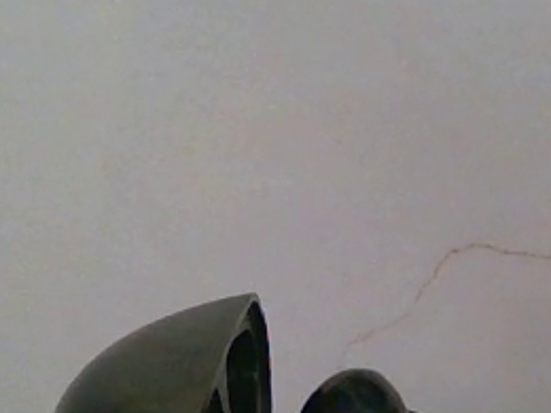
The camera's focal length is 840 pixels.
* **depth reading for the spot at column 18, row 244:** 21.6cm
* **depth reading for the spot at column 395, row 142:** 28.2cm
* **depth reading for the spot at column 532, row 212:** 28.2cm
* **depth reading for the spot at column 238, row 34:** 28.9cm
